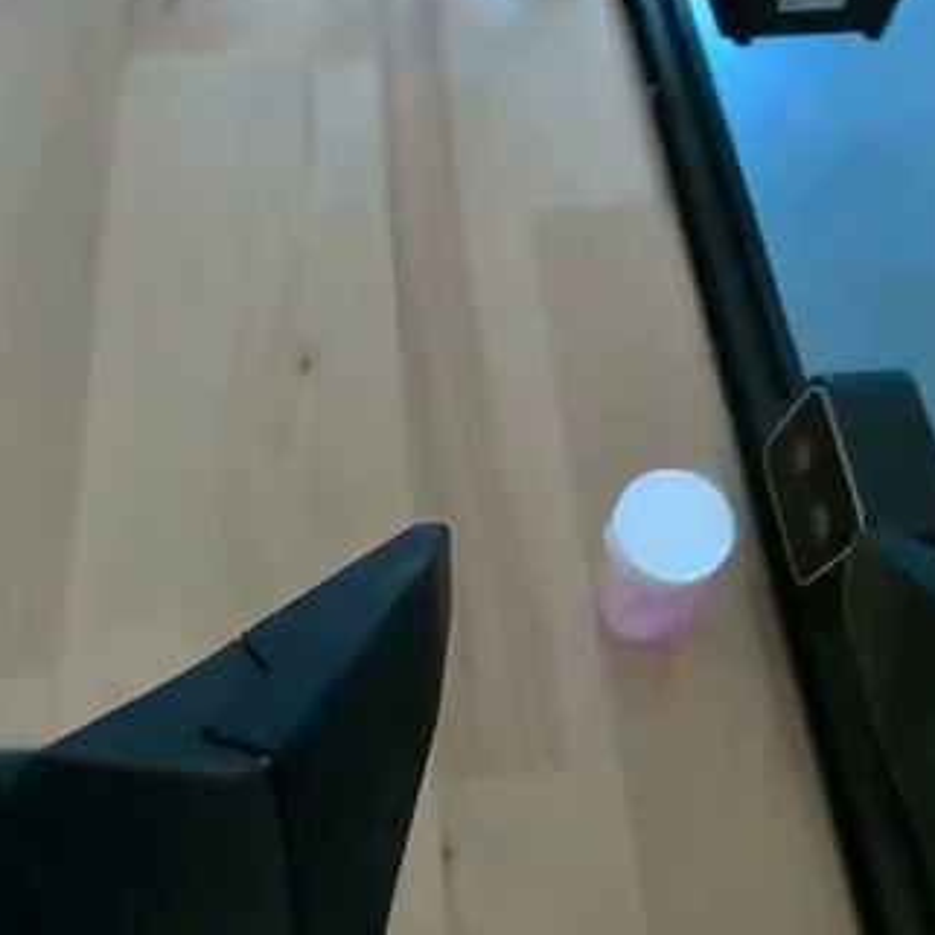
How much approach distance remains between the fingertips and the small pink white-capped medicine bottle seen at [674, 517], in millimetres? Leave out the unit. 95
For alignment with the small pink white-capped medicine bottle seen at [674, 517], would you move the gripper left or right? right
